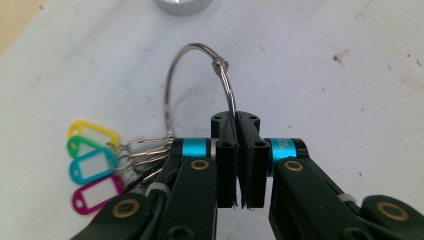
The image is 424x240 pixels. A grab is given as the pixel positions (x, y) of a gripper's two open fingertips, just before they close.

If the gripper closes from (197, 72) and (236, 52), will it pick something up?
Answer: Yes

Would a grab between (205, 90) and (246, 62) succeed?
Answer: Yes

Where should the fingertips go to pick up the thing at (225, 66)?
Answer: [[196, 75], [242, 63]]

